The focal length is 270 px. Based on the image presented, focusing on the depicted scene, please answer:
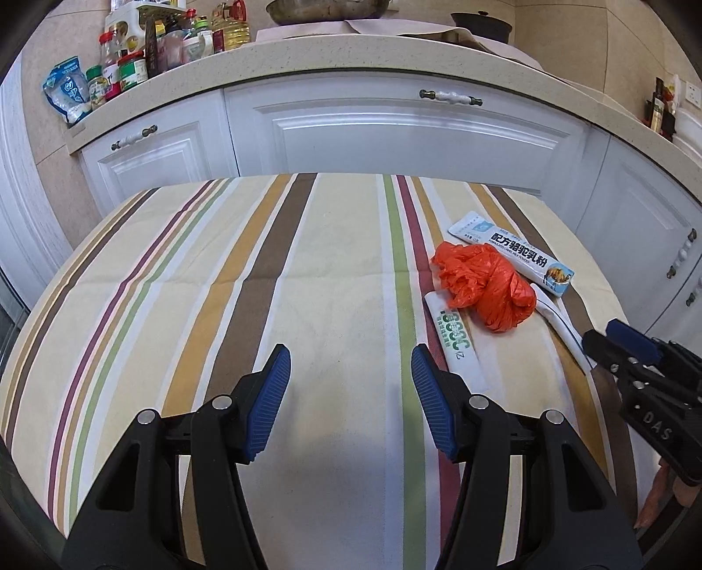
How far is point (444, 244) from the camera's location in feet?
0.696

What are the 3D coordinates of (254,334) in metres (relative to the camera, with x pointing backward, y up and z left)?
(-0.184, -0.037, 0.071)

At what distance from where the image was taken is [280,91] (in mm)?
353

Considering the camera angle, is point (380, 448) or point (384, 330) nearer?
point (380, 448)

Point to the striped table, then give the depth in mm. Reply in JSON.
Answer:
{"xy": [334, 272], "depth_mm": 227}

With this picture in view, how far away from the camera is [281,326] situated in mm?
188

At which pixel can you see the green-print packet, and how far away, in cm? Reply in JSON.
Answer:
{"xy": [456, 340], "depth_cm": 16.7}

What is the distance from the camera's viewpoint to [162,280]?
22.3 cm

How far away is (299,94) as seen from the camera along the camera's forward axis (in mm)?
360

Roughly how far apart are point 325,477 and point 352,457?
0.019 metres

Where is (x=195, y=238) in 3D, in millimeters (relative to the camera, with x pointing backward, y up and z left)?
(-270, 51, 179)

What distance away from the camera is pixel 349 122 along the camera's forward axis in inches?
16.06

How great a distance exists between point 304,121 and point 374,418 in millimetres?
450

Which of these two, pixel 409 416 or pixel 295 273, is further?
pixel 295 273

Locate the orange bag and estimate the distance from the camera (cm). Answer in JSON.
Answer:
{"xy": [487, 285], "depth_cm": 16.7}

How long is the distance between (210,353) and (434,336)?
160 mm

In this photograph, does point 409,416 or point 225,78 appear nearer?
point 409,416

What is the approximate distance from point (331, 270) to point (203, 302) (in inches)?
4.51

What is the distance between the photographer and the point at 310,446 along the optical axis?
0.427 ft

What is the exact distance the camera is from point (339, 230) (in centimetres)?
27.0
